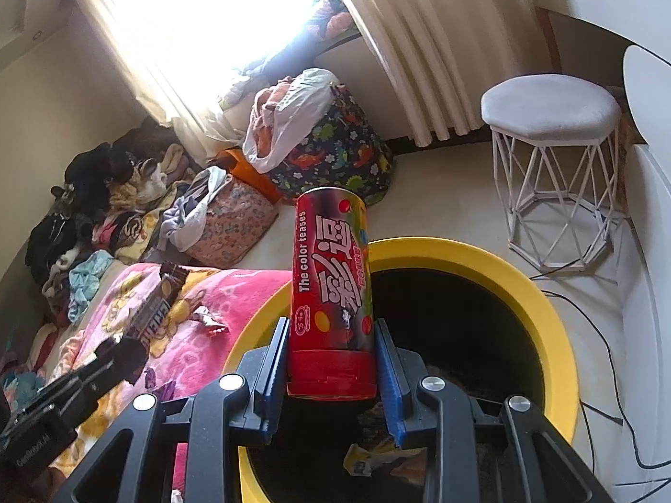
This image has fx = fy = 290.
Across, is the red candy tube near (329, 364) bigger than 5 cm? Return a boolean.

false

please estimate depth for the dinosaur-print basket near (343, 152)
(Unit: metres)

Its depth is about 1.101 m.

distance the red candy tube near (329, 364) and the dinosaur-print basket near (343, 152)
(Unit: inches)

Close to 43.1 in.

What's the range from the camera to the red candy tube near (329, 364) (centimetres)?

Close to 9.7 cm.

